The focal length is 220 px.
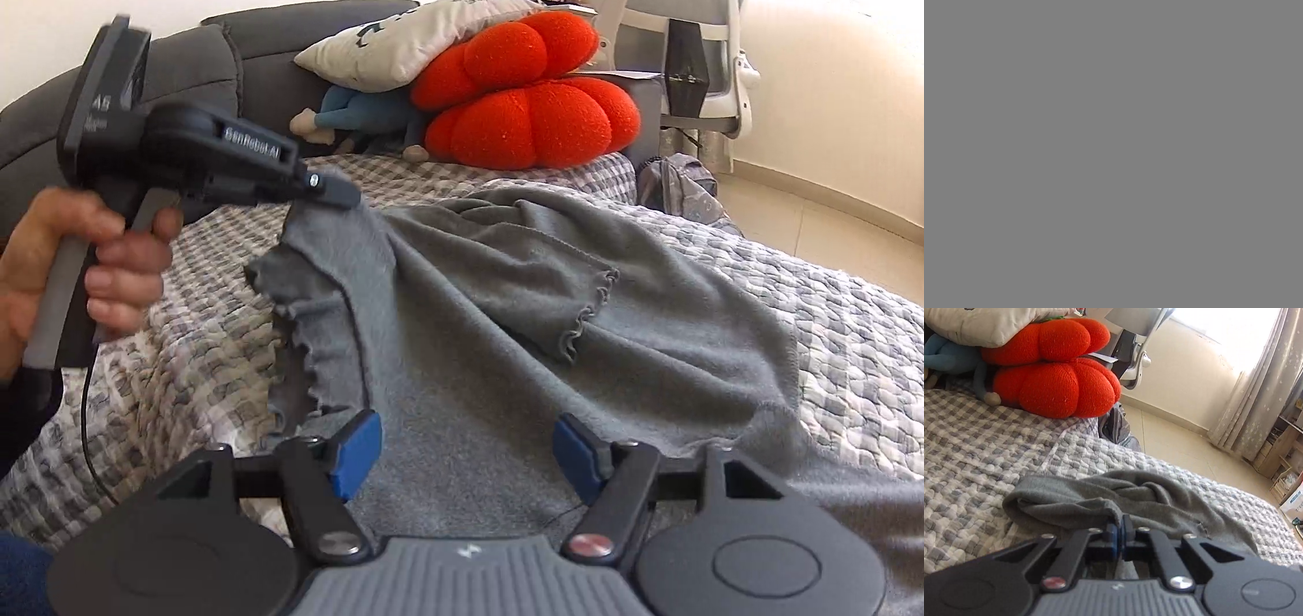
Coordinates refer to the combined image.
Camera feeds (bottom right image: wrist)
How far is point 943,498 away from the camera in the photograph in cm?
21.0

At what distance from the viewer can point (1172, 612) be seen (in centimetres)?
4.6

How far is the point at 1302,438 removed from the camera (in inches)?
69.14

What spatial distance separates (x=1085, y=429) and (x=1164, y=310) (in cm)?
83.2

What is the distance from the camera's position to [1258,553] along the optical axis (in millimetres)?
294

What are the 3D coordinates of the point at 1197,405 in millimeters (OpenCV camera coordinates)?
(927, -631, 2224)

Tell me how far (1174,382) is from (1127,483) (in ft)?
7.097

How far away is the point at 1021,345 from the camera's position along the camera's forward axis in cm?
41.0

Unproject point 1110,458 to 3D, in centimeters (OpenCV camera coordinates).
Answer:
(-0.7, -0.6, 40.4)

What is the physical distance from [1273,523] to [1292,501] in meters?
1.557

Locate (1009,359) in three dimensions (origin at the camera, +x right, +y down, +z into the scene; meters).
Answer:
(-0.246, -0.244, 0.429)

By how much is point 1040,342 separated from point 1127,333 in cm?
64.4

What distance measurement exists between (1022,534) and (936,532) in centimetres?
10.8

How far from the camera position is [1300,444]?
176.3 cm

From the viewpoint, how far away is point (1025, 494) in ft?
0.683

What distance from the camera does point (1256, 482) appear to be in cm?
182.1

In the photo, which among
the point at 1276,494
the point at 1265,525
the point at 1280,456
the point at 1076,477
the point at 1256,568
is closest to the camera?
the point at 1256,568

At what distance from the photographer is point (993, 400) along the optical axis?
41.2 cm

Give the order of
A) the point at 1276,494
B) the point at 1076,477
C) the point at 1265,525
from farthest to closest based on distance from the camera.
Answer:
the point at 1276,494
the point at 1265,525
the point at 1076,477

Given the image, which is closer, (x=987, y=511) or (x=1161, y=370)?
(x=987, y=511)

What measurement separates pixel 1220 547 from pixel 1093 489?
0.181 metres

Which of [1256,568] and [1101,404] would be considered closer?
[1256,568]

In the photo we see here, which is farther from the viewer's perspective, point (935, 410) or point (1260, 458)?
point (1260, 458)
